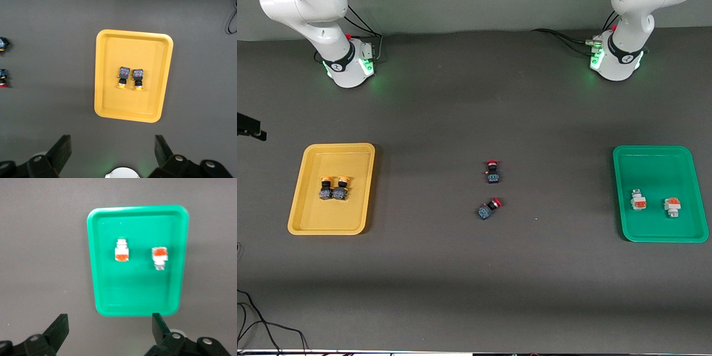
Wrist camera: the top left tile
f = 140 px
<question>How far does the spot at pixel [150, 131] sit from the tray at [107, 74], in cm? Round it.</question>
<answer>roughly 30 cm</answer>
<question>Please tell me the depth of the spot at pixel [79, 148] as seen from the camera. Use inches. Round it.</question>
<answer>roughly 27 in</answer>
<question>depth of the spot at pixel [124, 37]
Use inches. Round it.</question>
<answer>roughly 20 in</answer>
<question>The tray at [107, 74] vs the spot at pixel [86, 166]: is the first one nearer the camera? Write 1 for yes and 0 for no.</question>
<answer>1</answer>
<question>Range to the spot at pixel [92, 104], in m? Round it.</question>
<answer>roughly 0.61 m</answer>
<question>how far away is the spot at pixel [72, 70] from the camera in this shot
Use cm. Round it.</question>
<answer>roughly 58 cm</answer>
